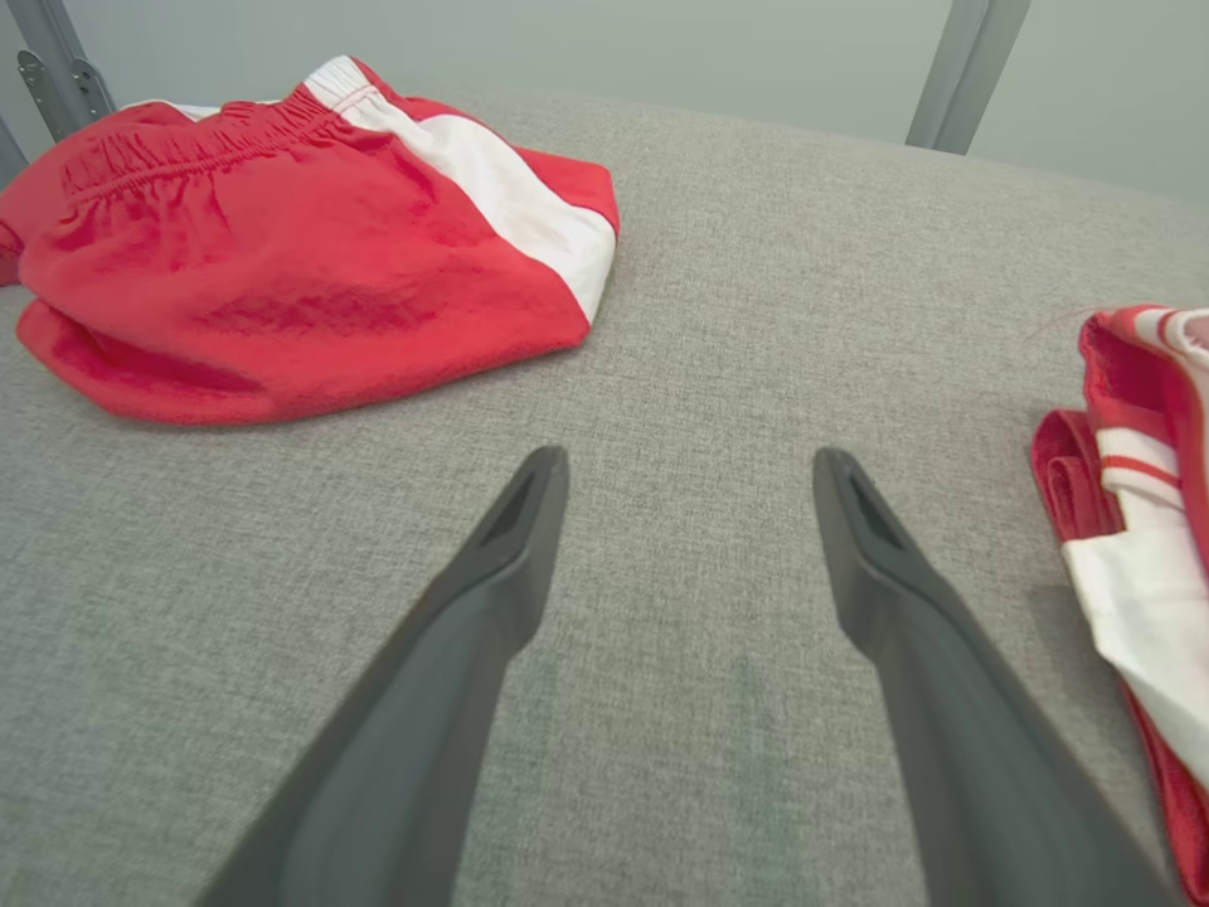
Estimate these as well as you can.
How long do you think the garment at column 315, row 253 is? I need it in centimeters. Format: JSON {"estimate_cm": 18}
What's the camera depth reading for the garment at column 315, row 253? I need it in centimeters. Format: JSON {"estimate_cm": 17}
